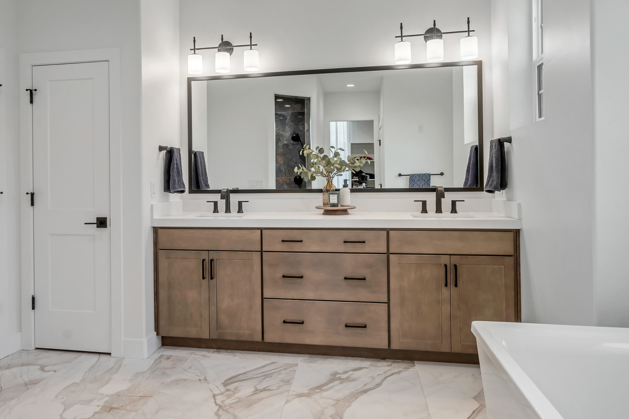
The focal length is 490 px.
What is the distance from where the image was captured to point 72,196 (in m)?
3.00

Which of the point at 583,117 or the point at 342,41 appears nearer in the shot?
the point at 583,117

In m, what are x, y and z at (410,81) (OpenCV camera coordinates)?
(0.66, -0.89, 3.42)

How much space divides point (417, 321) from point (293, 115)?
1.62 metres

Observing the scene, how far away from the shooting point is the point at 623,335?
173cm

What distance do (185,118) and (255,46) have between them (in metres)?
0.74

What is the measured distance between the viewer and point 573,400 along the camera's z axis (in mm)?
1685

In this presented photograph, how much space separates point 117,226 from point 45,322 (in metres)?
0.82

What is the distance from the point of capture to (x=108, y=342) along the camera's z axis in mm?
3050

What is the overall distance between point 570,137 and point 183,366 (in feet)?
7.70

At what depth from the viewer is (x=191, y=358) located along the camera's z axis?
9.95 ft

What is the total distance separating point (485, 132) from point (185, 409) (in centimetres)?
252

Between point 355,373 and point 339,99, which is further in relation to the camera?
point 339,99

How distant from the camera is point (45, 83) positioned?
2.98 meters

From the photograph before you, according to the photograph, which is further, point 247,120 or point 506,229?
point 247,120

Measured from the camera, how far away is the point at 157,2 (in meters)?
3.15

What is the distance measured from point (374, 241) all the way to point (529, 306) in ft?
2.89

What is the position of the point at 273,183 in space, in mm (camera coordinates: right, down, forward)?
(-305, -193, 3531)

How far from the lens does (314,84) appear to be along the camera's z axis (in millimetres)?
3478

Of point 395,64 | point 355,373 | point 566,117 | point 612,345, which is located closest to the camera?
point 612,345

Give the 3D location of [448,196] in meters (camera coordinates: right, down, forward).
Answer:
(0.90, -0.10, 3.42)

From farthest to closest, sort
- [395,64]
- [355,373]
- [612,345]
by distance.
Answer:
[395,64]
[355,373]
[612,345]

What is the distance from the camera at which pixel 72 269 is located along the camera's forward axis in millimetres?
3041
